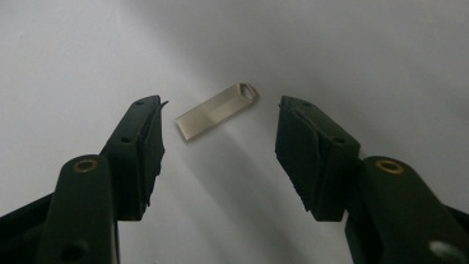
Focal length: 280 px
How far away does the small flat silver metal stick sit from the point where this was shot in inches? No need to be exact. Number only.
5
